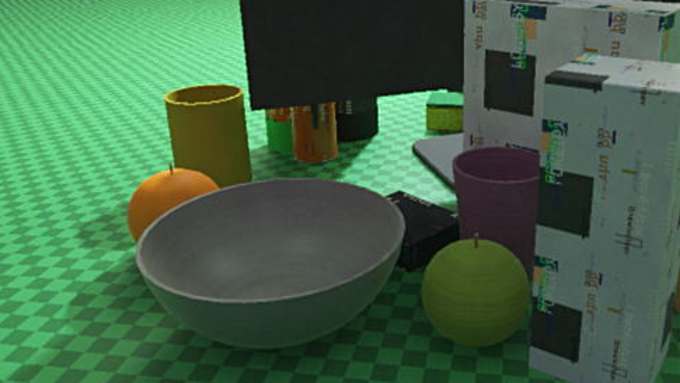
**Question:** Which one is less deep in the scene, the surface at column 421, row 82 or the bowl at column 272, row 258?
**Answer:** bowl at column 272, row 258

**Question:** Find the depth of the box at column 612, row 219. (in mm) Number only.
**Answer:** 360

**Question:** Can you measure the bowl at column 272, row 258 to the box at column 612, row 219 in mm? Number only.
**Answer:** 300

